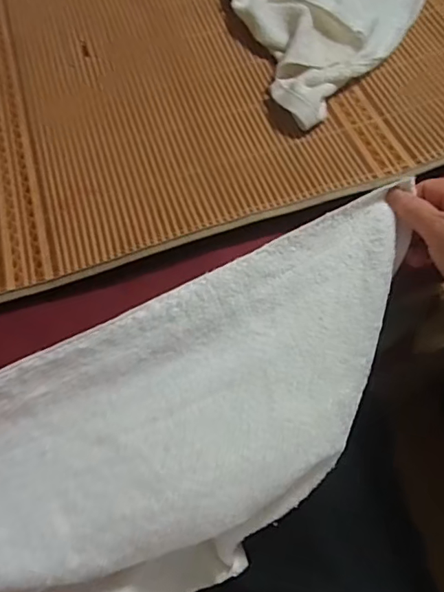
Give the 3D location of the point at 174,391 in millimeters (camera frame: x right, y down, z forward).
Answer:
(-35, 73, 393)

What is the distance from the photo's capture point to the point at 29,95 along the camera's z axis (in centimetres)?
59.5

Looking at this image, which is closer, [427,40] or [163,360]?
[163,360]

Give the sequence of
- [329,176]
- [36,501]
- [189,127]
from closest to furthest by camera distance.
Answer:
[36,501], [329,176], [189,127]

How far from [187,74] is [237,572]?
1.708 feet

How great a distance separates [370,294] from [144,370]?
0.18 m

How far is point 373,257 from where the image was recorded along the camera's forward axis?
0.41m

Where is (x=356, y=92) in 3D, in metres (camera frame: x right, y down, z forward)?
(0.147, -0.223, 0.563)

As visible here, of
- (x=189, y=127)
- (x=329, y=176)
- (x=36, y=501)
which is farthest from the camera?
(x=189, y=127)

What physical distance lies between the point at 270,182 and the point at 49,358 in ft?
0.85

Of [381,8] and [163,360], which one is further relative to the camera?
[381,8]

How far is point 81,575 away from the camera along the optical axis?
37.5 cm

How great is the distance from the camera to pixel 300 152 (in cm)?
51.9

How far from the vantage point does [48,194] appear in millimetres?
520

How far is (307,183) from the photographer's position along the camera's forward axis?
19.38 inches

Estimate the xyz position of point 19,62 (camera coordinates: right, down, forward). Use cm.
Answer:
(-23.6, -27.4, 62.0)

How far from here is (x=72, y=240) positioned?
484 mm

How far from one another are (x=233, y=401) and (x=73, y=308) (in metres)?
0.18

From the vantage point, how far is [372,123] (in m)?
0.53

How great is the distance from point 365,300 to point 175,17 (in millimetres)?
461

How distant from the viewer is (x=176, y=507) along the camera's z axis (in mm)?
377

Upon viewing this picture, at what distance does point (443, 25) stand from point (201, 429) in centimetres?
53.3

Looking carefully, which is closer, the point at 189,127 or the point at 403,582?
the point at 403,582
